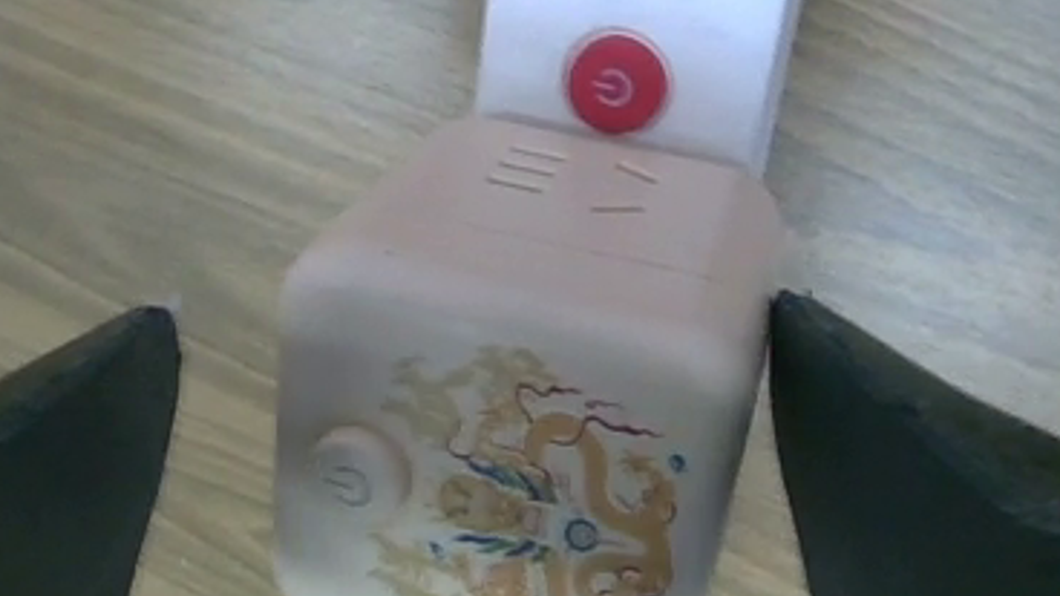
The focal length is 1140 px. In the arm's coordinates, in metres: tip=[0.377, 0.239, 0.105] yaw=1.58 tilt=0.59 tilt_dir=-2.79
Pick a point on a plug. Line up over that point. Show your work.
Plug: at (519, 447)
Where the gripper would land: (469, 329)
Error right in the picture ≈ 0.011 m
Error up in the picture ≈ -0.004 m
Picture right, in the arm's axes = (cos(yaw), sin(yaw)) = (cos(1.58), sin(1.58)) = (-0.009, 1.000)
Picture up, in the arm's axes = (-sin(yaw), cos(yaw)) = (-1.000, -0.009)
Move = error right * picture right + error up * picture up = 0.011 * (-0.009, 1.000) + (-0.004) * (-1.000, -0.009) = (0.004, 0.011) m
Target = tip + move = (0.377, 0.239) + (0.004, 0.011) = (0.381, 0.250) m
Distance to move = sqrt(0.004^2 + 0.011^2) = 0.012 m
Lined up already (within 0.02 m)? 0.012 < 0.02, so yes
